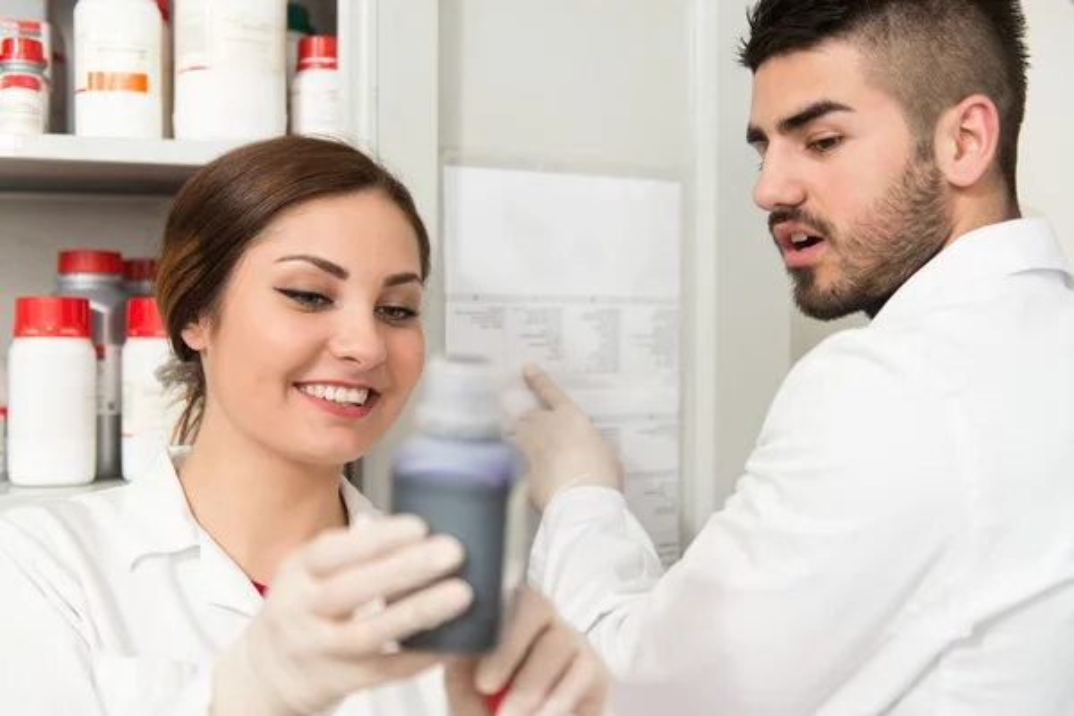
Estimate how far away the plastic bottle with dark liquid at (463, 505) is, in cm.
58.3
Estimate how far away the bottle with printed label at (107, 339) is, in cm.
137.9
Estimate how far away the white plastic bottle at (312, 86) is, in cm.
132.7
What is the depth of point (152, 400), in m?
1.329
